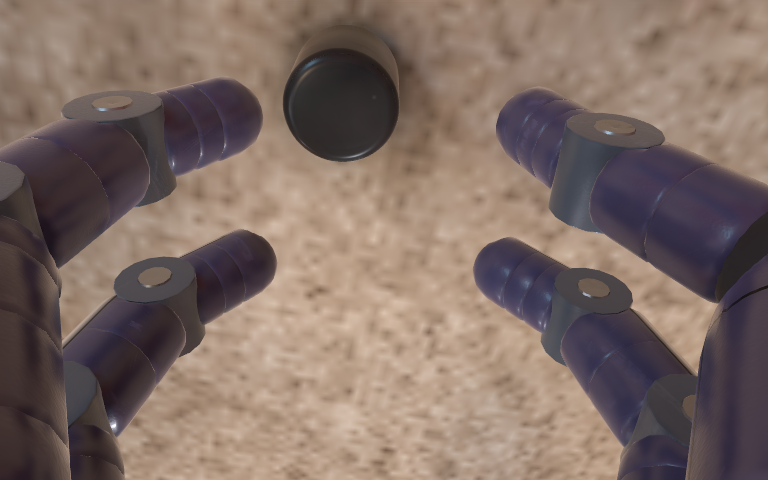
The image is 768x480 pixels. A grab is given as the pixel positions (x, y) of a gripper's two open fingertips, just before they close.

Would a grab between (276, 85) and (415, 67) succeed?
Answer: Yes

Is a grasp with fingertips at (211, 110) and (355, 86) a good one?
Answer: No

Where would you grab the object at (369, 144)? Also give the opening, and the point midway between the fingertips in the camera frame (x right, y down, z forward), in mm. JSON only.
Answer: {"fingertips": [[267, 68], [421, 100]], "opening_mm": 67, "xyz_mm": [-16, -67, 242]}

